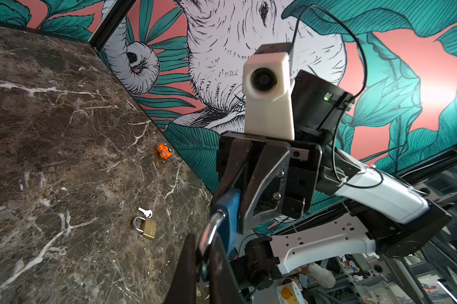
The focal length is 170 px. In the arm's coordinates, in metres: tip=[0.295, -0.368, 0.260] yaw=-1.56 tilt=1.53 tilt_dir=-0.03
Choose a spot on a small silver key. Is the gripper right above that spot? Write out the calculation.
Small silver key: pixel (148, 212)
Spot straight below the gripper: (201, 243)
Error right in the image ~ 0.082 m, after correcting for the viewing angle (in raw pixels, the point is left of the landing spot)
Error up in the image ~ 0.206 m
Image right, in the arm's axes = (cos(yaw), sin(yaw)) = (cos(-1.56), sin(-1.56)) = (0.011, -1.000)
Image up, in the arm's axes = (-sin(yaw), cos(yaw)) = (1.000, 0.011)
Move = error right * image right + error up * image up = 0.082 * (0.011, -1.000) + 0.206 * (1.000, 0.011) = (0.207, -0.080) m
Goal = tip + move = (0.295, -0.368) + (0.207, -0.080) = (0.502, -0.448) m
Distance to move = sqrt(0.207**2 + (-0.080)**2) = 0.222 m
Lined up (within 0.02 m)? 0.222 >= 0.02, so no
